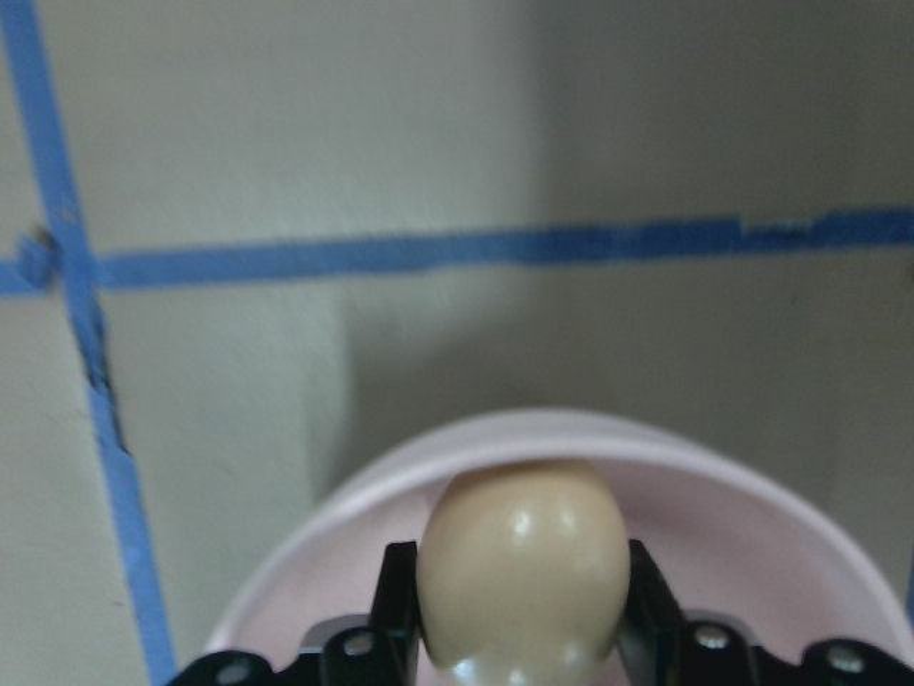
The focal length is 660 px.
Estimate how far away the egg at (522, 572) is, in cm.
13.4
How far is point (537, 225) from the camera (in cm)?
17.3
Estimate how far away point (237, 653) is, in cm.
10.8
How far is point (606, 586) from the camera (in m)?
0.13
